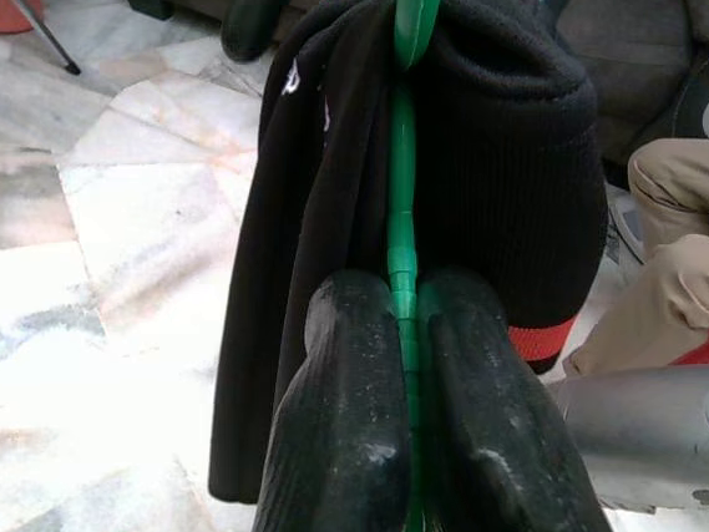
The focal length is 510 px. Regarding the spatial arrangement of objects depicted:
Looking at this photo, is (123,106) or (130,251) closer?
(130,251)

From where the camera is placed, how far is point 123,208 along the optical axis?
108.8 cm

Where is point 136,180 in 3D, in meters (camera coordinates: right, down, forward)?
(-0.493, -0.195, 1.142)

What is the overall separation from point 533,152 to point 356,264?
1.55 inches

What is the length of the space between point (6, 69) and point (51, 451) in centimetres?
100.1

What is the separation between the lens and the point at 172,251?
105.1 centimetres

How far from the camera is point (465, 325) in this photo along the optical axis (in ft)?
0.231

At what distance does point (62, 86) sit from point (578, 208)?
58.30 inches

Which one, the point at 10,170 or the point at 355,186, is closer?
the point at 355,186

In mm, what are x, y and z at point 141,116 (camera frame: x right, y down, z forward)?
(-538, -378, 1273)

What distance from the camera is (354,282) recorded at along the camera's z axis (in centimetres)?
8.5

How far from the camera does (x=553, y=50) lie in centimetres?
8.0

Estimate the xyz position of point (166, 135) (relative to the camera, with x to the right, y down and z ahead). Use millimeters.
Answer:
(-466, -325, 1250)

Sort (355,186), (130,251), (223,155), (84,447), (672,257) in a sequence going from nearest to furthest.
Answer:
1. (355,186)
2. (672,257)
3. (84,447)
4. (130,251)
5. (223,155)

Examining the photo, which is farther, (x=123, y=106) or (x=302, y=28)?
(x=123, y=106)

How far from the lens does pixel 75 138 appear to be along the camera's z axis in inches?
46.30

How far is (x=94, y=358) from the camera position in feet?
2.915

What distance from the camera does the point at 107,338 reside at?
91.4cm

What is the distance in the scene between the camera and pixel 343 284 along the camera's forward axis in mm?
85

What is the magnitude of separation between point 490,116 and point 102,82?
1479 millimetres

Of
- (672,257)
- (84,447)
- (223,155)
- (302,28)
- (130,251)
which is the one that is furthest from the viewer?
(223,155)

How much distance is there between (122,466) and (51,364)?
22.4 centimetres

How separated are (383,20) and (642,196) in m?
1.004
